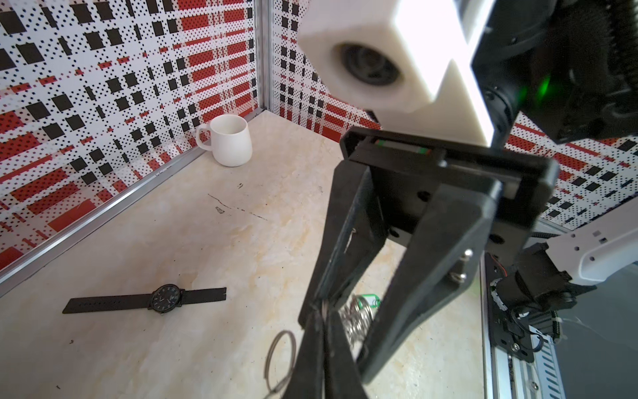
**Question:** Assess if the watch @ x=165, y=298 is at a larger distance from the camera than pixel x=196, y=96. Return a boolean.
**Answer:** False

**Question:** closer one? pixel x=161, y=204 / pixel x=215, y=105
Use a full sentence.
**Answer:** In the comparison between pixel x=161, y=204 and pixel x=215, y=105, the closer to the camera is pixel x=161, y=204.

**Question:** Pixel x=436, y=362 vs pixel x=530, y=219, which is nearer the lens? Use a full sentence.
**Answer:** Looking at pixel x=436, y=362 and pixel x=530, y=219, what sits nearer the lens is pixel x=530, y=219.

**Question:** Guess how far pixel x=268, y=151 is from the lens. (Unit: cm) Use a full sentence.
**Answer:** From the look of it, pixel x=268, y=151 is 62.3 cm from the camera.

